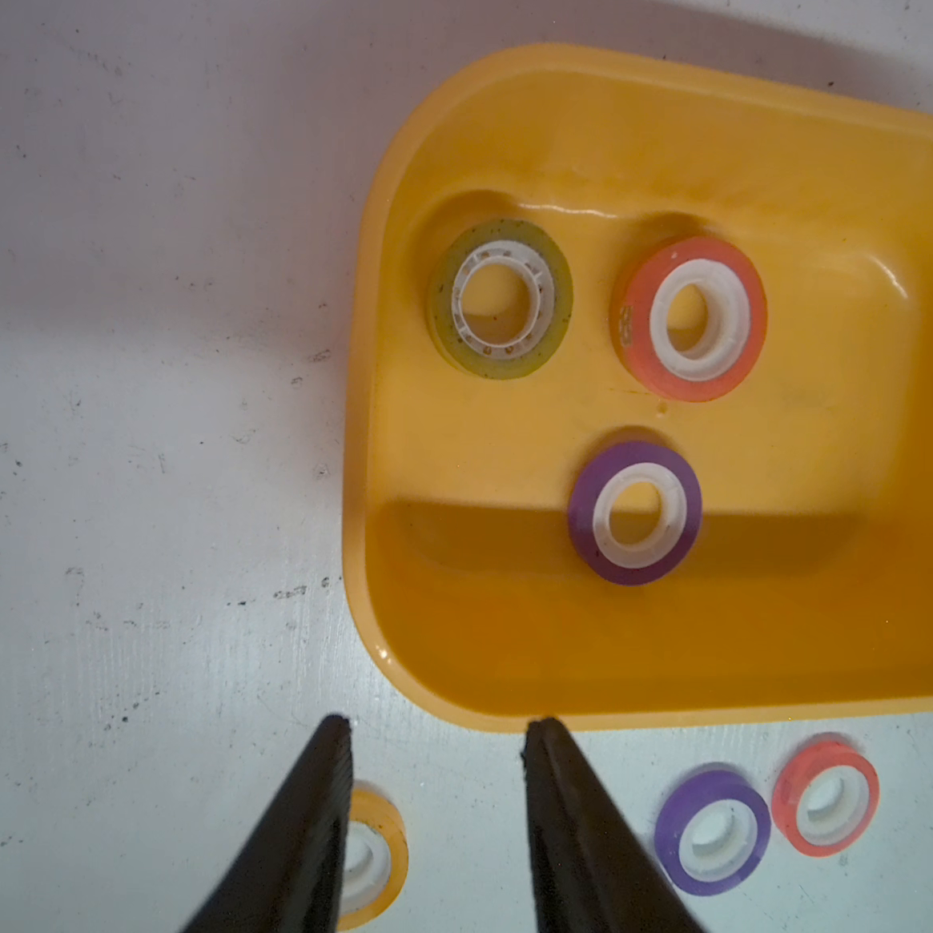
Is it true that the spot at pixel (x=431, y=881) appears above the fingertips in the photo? no
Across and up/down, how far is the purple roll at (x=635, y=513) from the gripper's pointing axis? 81 mm right and 32 mm down
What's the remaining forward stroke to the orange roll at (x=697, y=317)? 141 mm
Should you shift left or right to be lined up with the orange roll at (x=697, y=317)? right
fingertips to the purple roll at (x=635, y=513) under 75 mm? no
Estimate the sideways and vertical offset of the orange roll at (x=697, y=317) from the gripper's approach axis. 100 mm right and 37 mm up
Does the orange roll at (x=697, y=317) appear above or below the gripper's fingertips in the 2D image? above
